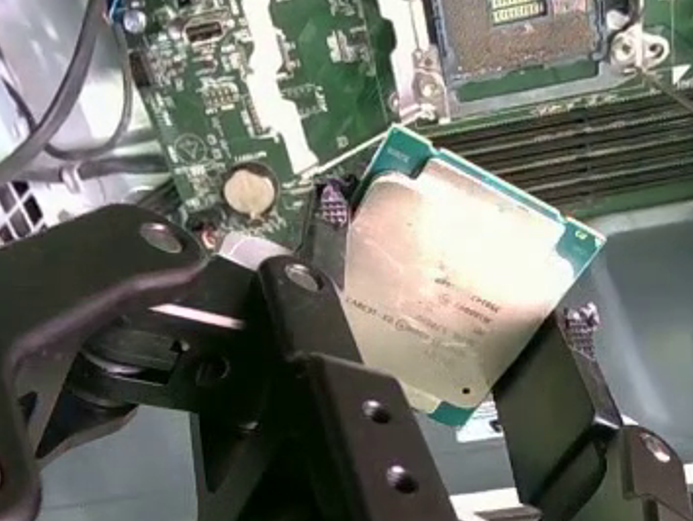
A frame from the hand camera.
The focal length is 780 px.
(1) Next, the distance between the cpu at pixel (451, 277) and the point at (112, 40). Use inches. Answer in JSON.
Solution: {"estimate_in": 8.3}
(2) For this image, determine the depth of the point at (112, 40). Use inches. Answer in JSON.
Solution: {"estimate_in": 12.1}
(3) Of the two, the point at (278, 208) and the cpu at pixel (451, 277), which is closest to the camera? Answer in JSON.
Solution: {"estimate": "cpu at pixel (451, 277)"}
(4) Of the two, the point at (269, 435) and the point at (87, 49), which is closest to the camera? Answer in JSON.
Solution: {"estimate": "point at (269, 435)"}
